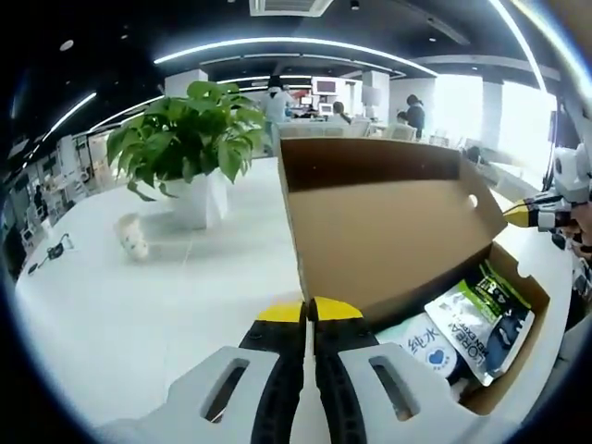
Query: For this image, determine the depth of point (229, 317).
Result: 220 millimeters
Query: How far is point (180, 305) from where the picture was taken?
Result: 225 millimeters
Query: Can you tell me which is farther away, point (367, 89) or point (249, 128)?
Result: Point (367, 89)
Query: How far is it from point (231, 163) over to point (180, 305)?
Result: 231 millimeters
Query: How far does the camera sit from point (310, 357)?
Result: 172 millimeters
Query: Let me know the depth of point (231, 163).
Result: 280 millimeters
Query: depth of point (457, 309)
Result: 140 millimeters
